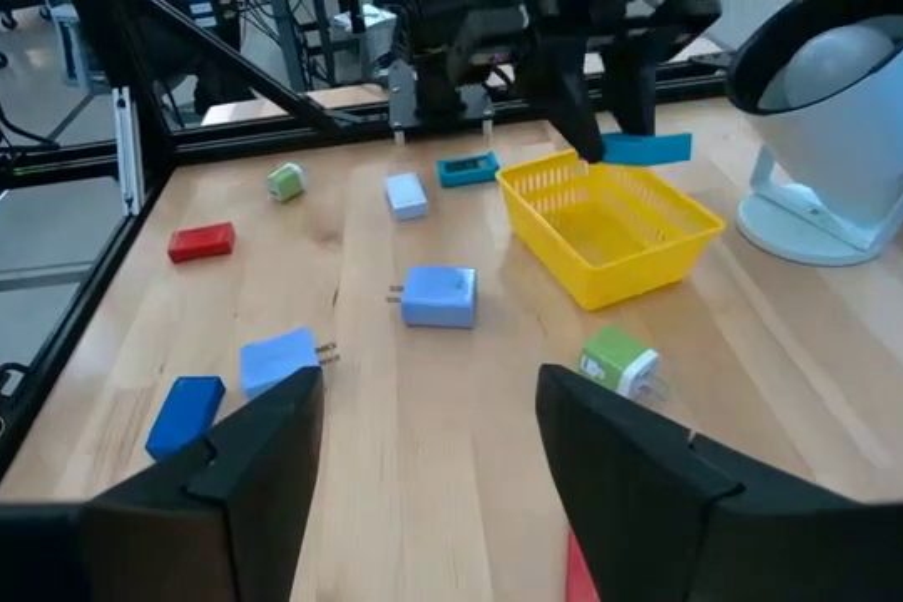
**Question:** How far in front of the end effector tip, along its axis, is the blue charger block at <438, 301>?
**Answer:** The along-axis distance from the fingertips to the blue charger block at <438, 301> works out to 11.4 in.

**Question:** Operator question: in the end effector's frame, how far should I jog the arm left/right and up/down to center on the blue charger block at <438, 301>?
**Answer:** The sideways and vertical offset from the gripper's axis to the blue charger block at <438, 301> is 1.1 in right and 3.6 in down.

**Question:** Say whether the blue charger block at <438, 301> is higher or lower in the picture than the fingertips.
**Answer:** The blue charger block at <438, 301> is higher in the picture.

